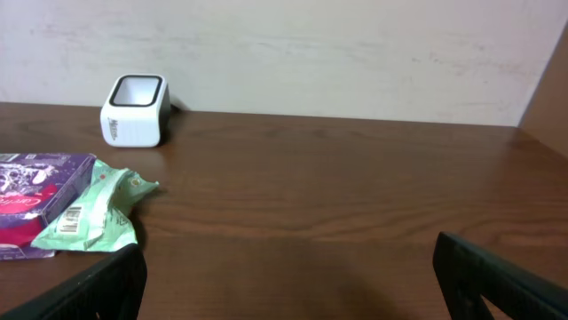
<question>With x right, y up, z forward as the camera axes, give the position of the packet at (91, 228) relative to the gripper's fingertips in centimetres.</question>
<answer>[-17.8, -3.0, 17.4]</answer>
